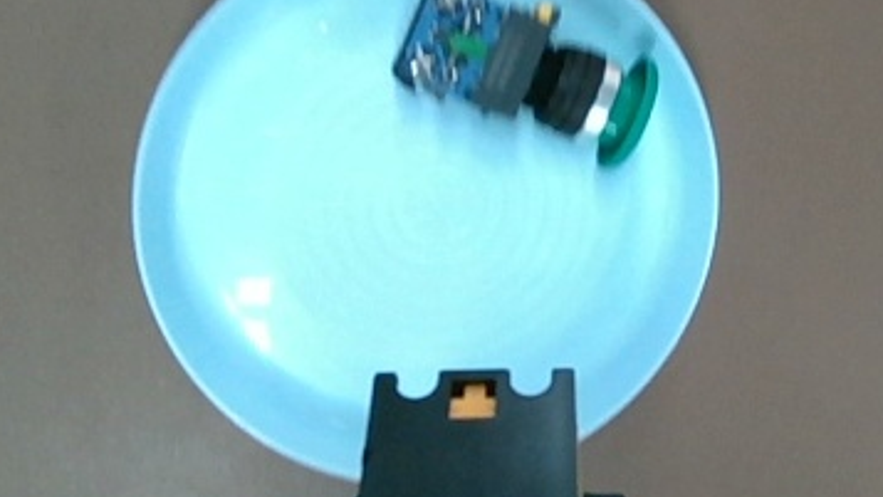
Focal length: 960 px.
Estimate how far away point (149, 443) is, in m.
0.317
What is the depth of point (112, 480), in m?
0.316
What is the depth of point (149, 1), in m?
0.289
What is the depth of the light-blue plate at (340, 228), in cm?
29.9
